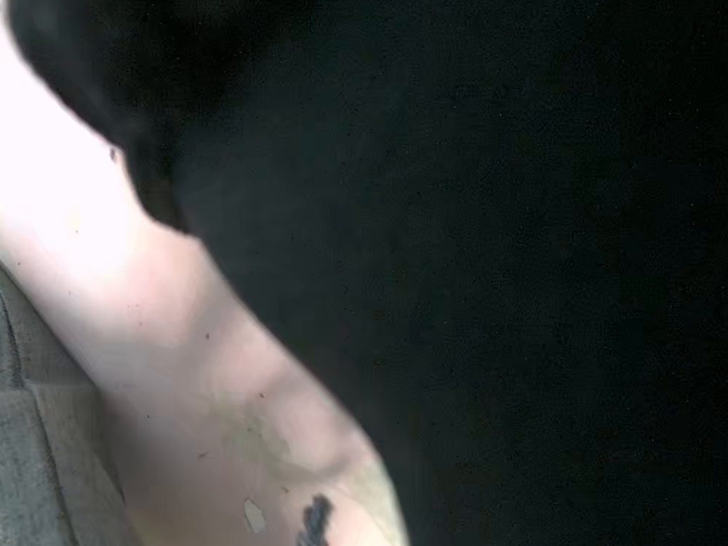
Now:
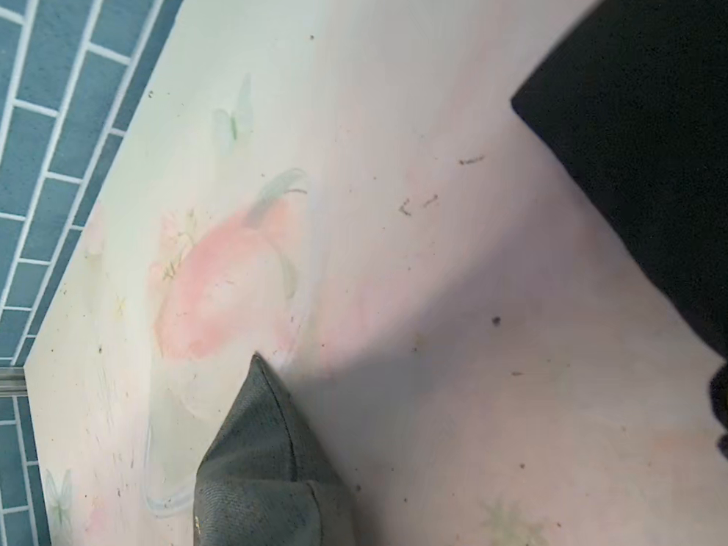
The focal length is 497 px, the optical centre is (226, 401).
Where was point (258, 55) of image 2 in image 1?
out of view
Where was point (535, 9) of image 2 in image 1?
out of view
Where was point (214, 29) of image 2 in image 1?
out of view
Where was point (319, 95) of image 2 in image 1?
out of view
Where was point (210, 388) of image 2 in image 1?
out of view
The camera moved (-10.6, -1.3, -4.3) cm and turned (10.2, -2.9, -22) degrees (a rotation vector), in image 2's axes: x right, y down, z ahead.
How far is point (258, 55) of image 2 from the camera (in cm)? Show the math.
In image 1: out of view, so can't triangulate
Depth ≈ 29.3 cm
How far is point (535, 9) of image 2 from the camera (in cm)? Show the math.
In image 1: out of view, so can't triangulate
Depth ≈ 17.5 cm
